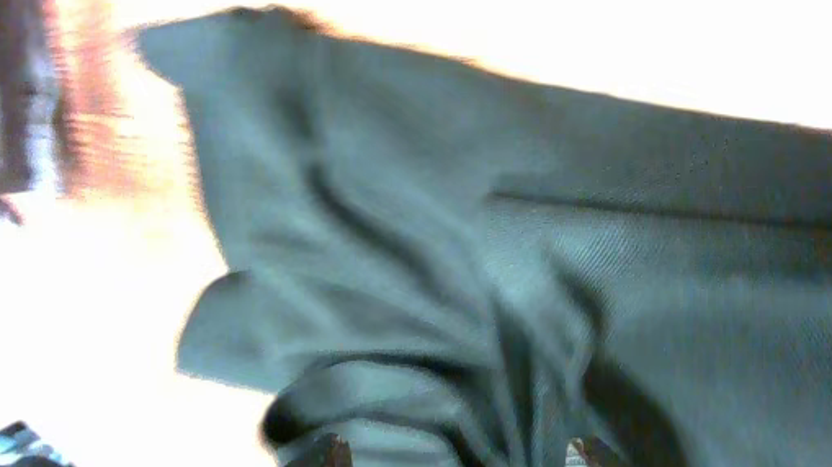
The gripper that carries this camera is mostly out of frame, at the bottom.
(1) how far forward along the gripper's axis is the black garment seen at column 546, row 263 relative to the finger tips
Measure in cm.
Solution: Roughly 6.4 centimeters.
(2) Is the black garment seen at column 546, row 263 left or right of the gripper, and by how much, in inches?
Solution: 1.0 inches right.
